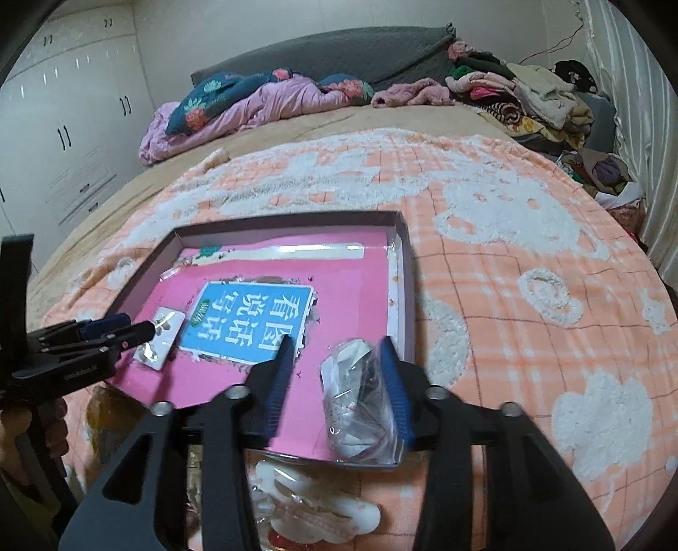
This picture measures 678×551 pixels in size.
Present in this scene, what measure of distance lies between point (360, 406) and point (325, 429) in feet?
0.121

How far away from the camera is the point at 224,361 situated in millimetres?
190

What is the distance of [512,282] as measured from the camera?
201 millimetres

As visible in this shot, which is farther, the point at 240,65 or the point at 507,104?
the point at 240,65

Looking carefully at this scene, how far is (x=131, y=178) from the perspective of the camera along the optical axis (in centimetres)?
180.1

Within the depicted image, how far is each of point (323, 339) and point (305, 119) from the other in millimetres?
1196

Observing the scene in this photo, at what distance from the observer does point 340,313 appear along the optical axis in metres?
0.214

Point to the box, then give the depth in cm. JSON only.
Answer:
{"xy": [407, 276], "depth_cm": 19.9}

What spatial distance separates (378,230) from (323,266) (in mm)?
68

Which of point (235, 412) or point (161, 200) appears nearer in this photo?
point (235, 412)

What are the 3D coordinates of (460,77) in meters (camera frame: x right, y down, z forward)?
(0.761, -1.239, 1.103)

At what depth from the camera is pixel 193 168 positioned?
66.7 centimetres

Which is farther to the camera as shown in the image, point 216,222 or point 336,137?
point 336,137

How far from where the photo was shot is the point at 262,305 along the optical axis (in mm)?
227

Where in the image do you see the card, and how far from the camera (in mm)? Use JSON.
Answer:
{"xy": [163, 339], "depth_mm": 200}

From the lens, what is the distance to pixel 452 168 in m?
0.415

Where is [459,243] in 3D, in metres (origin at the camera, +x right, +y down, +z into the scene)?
(0.131, -0.038, 0.255)

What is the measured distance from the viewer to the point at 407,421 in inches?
2.59

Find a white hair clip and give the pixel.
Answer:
(314, 505)

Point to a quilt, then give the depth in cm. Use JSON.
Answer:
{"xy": [254, 106], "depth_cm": 115.8}

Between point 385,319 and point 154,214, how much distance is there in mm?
582
